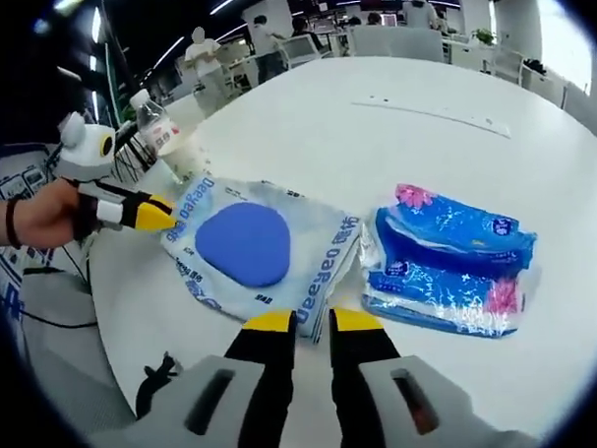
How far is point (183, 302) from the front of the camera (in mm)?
172

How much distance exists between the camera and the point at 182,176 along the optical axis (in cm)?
24.2

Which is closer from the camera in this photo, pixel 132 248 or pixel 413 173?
pixel 413 173

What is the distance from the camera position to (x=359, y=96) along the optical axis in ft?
1.135

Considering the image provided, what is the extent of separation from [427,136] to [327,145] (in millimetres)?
138

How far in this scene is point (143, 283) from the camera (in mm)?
203

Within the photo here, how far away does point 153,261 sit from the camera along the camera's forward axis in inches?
8.69

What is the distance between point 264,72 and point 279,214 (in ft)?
12.728

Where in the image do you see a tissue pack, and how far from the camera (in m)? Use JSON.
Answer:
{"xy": [449, 262], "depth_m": 0.110}

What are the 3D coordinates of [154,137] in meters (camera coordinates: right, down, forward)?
(-0.217, -0.127, 0.238)

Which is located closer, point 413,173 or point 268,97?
point 413,173

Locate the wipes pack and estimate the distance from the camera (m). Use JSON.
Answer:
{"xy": [259, 247], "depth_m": 0.168}

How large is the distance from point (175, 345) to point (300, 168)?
0.766 ft

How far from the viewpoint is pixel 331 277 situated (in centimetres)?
13.0

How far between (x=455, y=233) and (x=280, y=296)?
0.142 metres

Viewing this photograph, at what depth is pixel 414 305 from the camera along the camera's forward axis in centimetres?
11.3

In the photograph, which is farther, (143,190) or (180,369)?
(143,190)

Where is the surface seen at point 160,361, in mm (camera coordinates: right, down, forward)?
(-134, 134, 135)

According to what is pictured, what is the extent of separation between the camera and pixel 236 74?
352.5 centimetres
